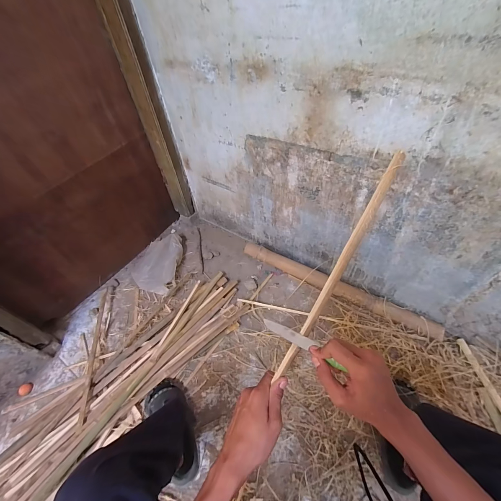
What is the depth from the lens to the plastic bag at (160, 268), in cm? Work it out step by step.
Edges: (171, 233), (151, 292)
Physical size across the view ≈ 30.4 cm
Size in pixels = sqrt((171 - 151)^2 + (292 - 233)^2) = 62 px
Focal length ≈ 260 px
Depth = focal length * physical size / size in pixels = 260 * 30.4 / 62 = 127.5 cm
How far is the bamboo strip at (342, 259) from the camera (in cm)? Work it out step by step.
Edges: (402, 152), (281, 376)
Physical size across the view ≈ 40.6 cm
Size in pixels = sqrt((402 - 281)^2 + (376 - 152)^2) = 255 px
Depth = focal length * physical size / size in pixels = 260 * 40.6 / 255 = 41.4 cm
